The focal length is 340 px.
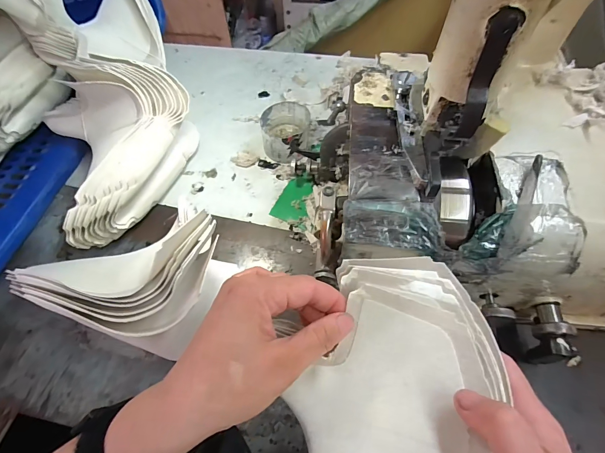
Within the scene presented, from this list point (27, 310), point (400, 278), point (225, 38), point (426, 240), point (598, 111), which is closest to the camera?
point (400, 278)

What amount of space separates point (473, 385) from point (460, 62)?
0.196 meters

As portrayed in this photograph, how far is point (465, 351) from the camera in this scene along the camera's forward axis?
0.210 m

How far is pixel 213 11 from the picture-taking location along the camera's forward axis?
1409 mm

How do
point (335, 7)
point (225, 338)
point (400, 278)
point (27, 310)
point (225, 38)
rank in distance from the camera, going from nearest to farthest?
point (225, 338) < point (400, 278) < point (27, 310) < point (335, 7) < point (225, 38)

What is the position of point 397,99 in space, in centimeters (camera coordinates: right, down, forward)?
(9.6, -12.8, 34.0)

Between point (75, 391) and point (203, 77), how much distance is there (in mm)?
495

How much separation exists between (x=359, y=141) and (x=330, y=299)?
0.555 feet

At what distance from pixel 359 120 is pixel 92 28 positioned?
402 mm

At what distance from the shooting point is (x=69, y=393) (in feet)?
1.115

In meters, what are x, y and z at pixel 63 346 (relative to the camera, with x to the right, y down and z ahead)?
(-0.255, 0.128, 0.360)

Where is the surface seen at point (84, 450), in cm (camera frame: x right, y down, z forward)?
(-11.4, 11.8, 17.7)

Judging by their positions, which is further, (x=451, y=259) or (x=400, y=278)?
(x=451, y=259)

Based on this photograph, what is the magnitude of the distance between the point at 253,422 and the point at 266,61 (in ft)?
1.827

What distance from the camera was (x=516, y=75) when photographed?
1.186 ft

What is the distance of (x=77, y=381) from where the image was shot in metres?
0.344

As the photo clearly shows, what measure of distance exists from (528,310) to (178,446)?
0.344 meters

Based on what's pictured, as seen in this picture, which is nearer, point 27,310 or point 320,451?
point 320,451

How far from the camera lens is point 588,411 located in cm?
32.4

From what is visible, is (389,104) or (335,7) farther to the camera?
(335,7)

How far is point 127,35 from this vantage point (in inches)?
19.10

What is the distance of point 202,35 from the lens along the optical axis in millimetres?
1498

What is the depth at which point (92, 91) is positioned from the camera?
412 mm
